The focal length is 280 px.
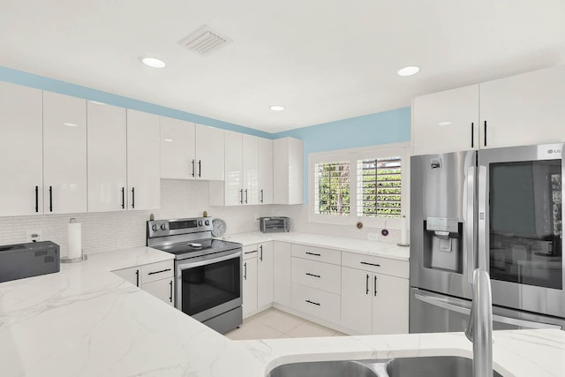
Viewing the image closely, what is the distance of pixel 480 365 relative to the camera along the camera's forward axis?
601 millimetres

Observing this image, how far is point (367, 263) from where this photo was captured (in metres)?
2.71

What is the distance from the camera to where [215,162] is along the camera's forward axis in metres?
3.23

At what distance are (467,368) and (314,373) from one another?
1.67 ft

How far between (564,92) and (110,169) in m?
3.36

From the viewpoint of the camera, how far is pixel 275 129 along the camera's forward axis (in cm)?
409

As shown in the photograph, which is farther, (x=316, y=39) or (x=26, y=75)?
(x=26, y=75)

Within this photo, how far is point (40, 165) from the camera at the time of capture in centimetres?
205

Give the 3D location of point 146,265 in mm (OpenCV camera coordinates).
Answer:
(-1118, 634, 2324)

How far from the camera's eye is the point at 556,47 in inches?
69.4

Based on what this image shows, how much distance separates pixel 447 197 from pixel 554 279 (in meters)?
0.77

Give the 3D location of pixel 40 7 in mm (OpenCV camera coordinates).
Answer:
(-1212, -905, 1409)

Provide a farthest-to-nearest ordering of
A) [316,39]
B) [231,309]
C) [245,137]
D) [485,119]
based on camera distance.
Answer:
[245,137] → [231,309] → [485,119] → [316,39]

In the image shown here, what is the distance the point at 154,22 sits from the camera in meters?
1.53

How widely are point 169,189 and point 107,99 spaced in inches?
41.9

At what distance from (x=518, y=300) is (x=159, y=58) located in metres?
2.91

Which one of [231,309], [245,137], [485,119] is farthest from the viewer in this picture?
[245,137]

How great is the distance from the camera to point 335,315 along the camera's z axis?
2947 mm

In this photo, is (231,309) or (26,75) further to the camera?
(231,309)

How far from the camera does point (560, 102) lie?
182cm

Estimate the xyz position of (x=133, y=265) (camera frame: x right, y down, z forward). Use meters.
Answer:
(-1.18, 0.61, 2.23)

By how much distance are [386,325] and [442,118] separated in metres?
1.87
